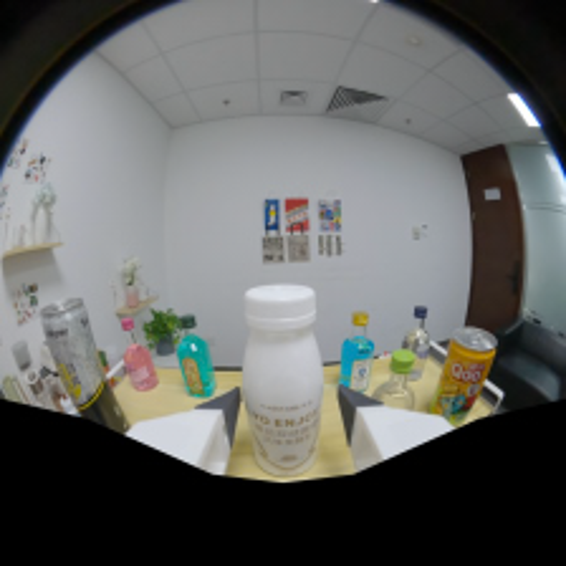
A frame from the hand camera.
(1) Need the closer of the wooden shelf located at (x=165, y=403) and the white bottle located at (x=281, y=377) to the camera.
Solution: the white bottle
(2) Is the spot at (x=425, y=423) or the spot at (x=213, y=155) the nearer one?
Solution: the spot at (x=425, y=423)
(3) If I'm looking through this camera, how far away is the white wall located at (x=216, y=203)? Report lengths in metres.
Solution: 1.82 meters
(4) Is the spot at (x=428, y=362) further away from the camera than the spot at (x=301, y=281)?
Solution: no
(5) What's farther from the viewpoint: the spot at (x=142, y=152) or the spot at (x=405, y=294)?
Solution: the spot at (x=405, y=294)
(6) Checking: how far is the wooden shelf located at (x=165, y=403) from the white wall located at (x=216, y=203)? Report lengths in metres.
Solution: 1.88 meters
